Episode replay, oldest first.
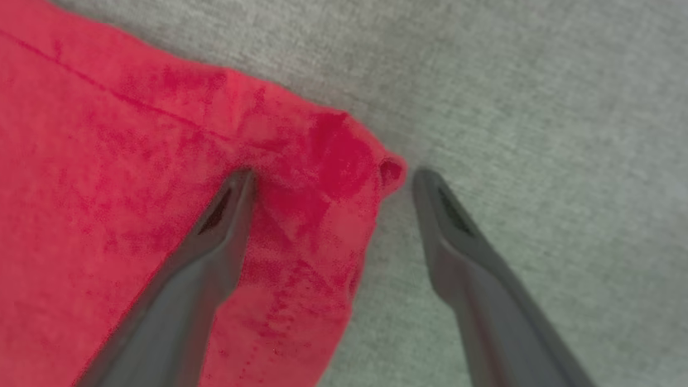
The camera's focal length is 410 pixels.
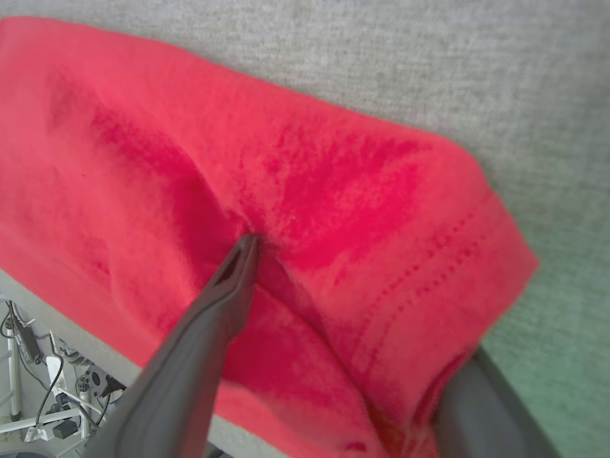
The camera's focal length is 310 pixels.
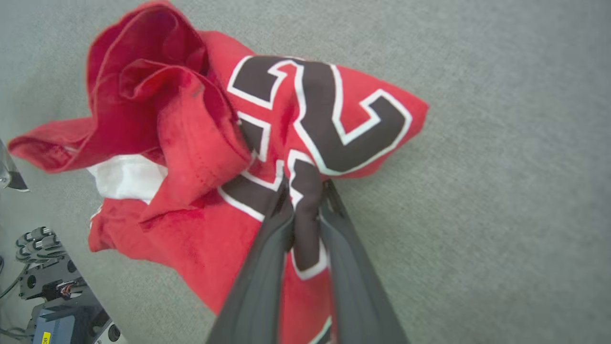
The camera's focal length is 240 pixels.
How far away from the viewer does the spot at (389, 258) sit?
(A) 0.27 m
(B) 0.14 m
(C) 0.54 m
B
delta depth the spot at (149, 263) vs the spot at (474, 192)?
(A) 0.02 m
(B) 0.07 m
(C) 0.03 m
C
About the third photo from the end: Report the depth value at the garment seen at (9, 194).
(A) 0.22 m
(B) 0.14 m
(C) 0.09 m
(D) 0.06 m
C
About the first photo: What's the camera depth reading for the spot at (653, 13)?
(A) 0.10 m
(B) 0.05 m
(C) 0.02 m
A
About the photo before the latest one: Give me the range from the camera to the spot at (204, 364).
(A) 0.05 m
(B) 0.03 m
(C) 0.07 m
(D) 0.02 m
C
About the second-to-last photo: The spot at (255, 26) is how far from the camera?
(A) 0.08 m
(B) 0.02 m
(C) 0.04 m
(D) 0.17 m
A
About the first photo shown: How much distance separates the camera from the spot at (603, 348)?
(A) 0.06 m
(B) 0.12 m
B
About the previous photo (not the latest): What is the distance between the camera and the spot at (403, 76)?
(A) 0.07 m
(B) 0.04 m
A
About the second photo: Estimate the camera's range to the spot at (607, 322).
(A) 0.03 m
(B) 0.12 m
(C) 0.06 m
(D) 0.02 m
C
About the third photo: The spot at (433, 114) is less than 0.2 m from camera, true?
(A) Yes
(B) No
A
